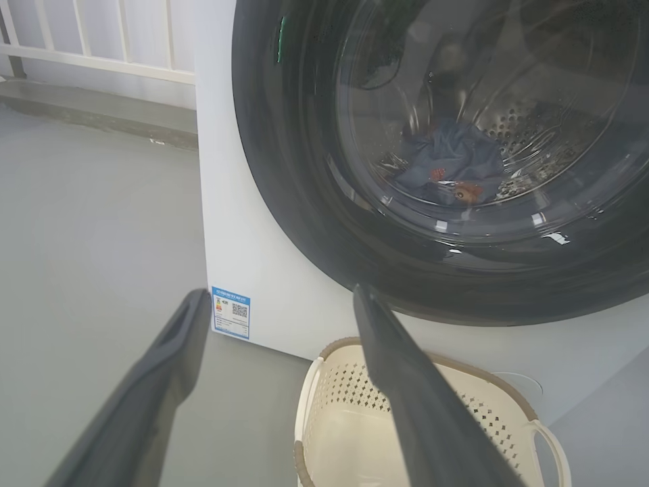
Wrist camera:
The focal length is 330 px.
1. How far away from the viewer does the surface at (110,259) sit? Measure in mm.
666 millimetres.
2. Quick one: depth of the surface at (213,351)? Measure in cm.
55.8 centimetres.
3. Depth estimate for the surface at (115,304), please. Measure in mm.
581 millimetres.
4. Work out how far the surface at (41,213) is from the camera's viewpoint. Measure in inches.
28.5 inches.
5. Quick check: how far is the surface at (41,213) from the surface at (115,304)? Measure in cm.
37.3 centimetres.
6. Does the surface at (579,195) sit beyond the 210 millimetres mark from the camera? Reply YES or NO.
YES.
